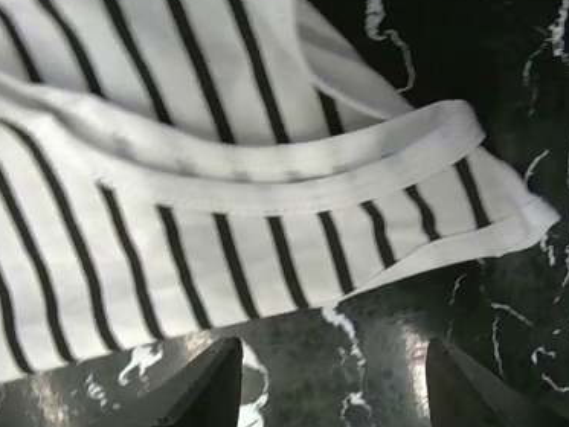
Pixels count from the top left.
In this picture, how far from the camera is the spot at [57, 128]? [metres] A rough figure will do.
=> That's 0.21 metres.
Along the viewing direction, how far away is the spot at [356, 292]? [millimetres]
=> Depth: 210 millimetres.
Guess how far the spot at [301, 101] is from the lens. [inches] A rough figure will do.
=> It's about 8 inches away.
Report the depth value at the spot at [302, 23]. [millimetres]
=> Its depth is about 193 millimetres.
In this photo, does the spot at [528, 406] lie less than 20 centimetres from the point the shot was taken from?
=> yes
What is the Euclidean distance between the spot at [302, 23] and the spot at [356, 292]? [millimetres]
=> About 90 millimetres, straight-line.
